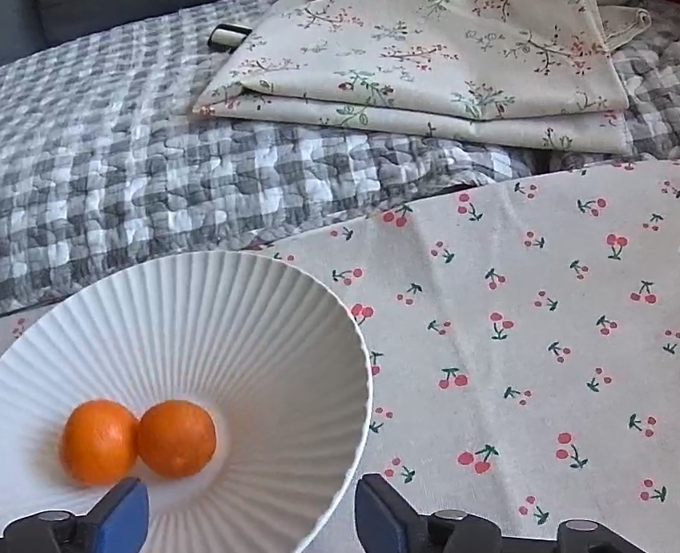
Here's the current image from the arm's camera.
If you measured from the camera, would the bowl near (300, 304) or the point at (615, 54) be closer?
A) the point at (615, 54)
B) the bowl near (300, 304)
B

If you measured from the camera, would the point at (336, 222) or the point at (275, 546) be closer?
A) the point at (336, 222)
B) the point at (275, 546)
B

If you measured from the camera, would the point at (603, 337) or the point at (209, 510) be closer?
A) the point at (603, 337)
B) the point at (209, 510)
B

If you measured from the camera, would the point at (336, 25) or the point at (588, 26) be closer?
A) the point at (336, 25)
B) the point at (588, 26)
B

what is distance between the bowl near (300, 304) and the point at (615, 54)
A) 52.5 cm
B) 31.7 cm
B

